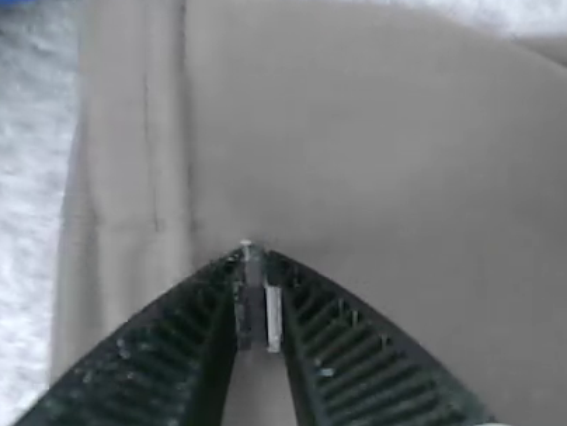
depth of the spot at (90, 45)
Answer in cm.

12.9cm

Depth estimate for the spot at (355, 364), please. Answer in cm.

9.5cm

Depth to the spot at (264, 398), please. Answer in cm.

12.6cm

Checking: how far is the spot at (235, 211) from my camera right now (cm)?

12.8cm

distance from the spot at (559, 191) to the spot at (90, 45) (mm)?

98mm

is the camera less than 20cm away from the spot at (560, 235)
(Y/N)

Y

